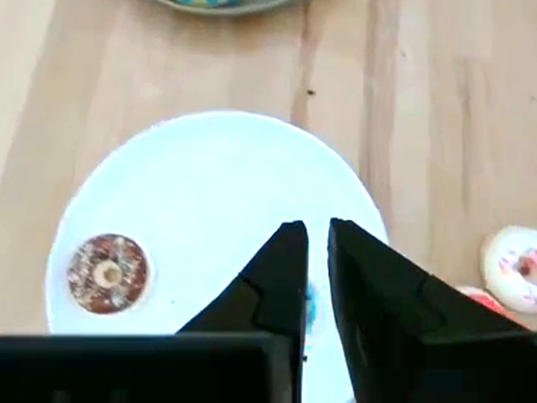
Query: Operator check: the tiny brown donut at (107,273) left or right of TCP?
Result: From what I can see, left.
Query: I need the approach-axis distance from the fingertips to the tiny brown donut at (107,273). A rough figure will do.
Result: Roughly 13 cm ahead of the tips.
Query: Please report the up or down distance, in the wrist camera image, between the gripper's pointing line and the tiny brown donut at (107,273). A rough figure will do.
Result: 10 cm down relative to the gripper axis.
